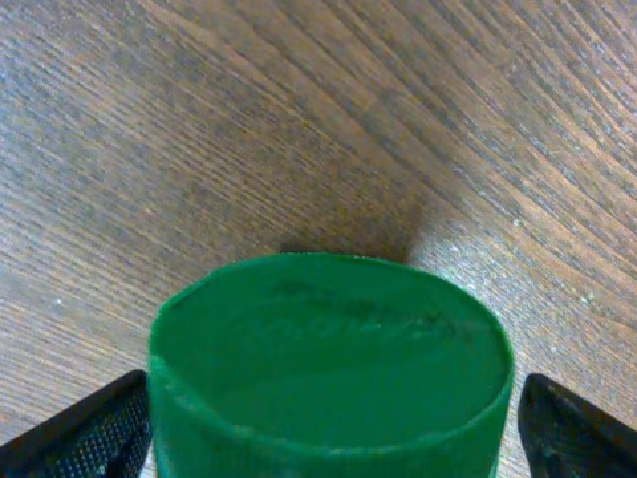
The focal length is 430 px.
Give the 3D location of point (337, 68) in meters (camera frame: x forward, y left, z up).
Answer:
(0.098, -0.004, 0.039)

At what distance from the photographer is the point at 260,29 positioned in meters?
0.09

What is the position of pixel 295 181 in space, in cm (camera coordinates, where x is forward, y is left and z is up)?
(10.7, 0.6, 1.4)

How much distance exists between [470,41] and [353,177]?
0.135 feet

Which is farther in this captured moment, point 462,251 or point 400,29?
point 462,251

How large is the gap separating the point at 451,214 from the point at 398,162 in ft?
0.07

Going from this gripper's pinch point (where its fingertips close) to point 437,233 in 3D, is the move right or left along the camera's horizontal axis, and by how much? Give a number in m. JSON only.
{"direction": "right", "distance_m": 0.028}

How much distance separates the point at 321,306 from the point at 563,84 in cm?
8.0

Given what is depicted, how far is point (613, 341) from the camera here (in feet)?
0.43

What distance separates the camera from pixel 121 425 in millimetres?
83

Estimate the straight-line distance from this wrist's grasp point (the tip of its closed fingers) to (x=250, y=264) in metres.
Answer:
0.04

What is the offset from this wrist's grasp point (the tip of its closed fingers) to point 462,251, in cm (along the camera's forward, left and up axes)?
(2.2, -3.6, 3.1)

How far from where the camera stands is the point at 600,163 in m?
0.11

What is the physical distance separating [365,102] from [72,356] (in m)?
0.10

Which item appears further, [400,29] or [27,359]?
[27,359]

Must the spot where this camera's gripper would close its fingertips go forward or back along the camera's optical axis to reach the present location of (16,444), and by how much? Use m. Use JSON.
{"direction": "back", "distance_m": 0.030}

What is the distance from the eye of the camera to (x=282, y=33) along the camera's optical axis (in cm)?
9.5

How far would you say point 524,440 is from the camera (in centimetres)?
9.2

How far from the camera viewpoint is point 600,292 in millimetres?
124

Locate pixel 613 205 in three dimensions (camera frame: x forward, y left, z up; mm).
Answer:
(115, -81, 9)

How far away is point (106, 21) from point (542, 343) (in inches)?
5.62

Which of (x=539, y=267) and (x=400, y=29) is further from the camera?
(x=539, y=267)

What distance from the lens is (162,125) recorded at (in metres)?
0.10

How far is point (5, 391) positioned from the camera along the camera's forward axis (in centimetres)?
12.2
